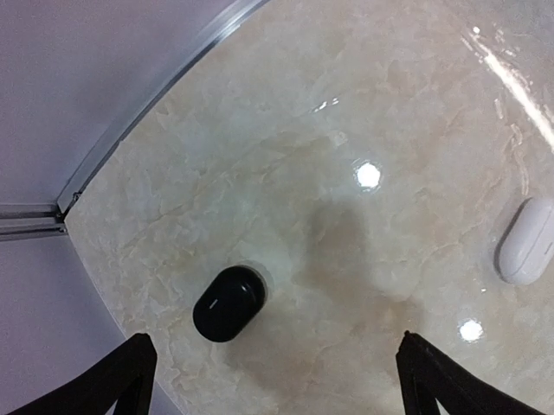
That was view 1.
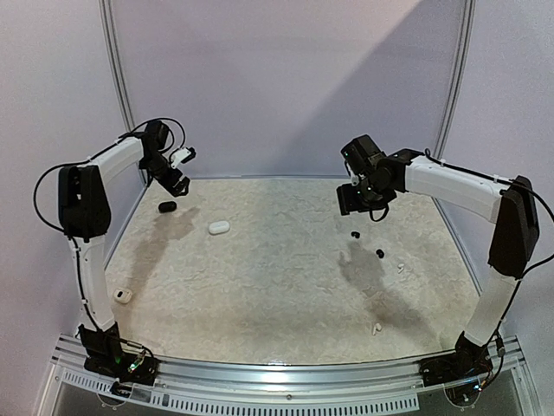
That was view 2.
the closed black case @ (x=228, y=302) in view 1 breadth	3.9 centimetres
